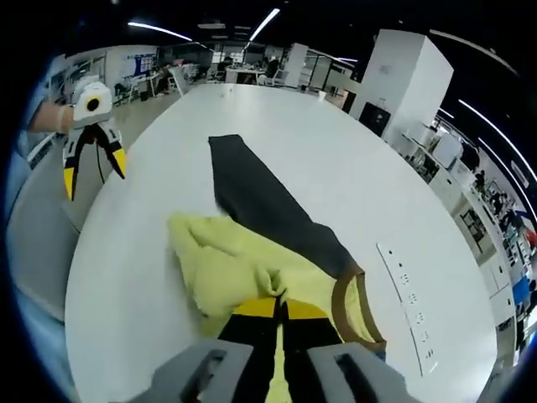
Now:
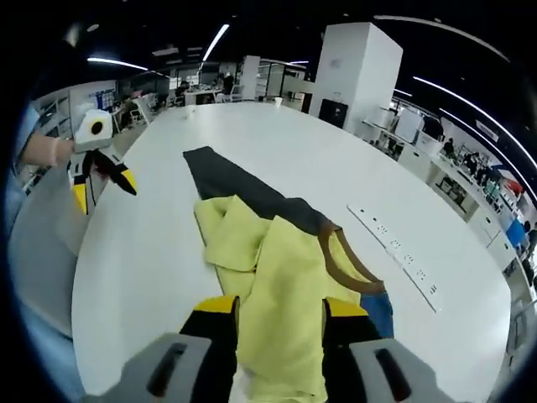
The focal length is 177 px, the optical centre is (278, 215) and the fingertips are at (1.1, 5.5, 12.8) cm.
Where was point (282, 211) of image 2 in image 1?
[304, 242]
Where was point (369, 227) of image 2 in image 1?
[392, 274]
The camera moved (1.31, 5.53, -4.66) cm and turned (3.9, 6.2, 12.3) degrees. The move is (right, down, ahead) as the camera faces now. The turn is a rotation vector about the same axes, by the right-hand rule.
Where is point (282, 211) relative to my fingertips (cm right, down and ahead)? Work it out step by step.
In image 1: (304, 242)
Lens distortion: small
With the camera's turn undone = (304, 242) rotated by (-3.9, -6.2, -12.3) degrees = (291, 250)
Parallax in y = 250 - 211 = 39 px
Pixels from centre = 250 - 215 = 35 px
Depth = (focal length * move down - pixels from centre * move ahead) / parallax = (177 * 5.53 - 35 * (-4.66)) / 39 = (978.81 - (-163.1)) / 39 = 1141.91 / 39 = 29.3 cm
Right of the camera = (x - centre x) * depth / focal length = (282 - 278) * 29.3 / 177 = 0.7 cm
Down from the camera = (y - centre y) * depth / focal length = (211 - 215) * 29.3 / 177 = -0.7 cm
Offset = (right, down, depth) - fingertips = (0.7, -0.7, 29.3) - (1.1, 5.5, 12.8) = (-0.4, -6.2, 16.5) cm
Between the fingers? no
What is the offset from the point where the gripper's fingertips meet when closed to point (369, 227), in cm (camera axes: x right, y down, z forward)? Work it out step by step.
In image 1: (392, 274)
Lens distortion: too large to triangulate
Depth ~ 31.3 cm
Right of the camera ~ 17.9 cm
Down from the camera ~ 2.4 cm
Offset = (right, down, depth) - fingertips = (17.9, 2.4, 31.3) - (1.1, 5.5, 12.8) = (16.8, -3.1, 18.5) cm
Between the fingers? no
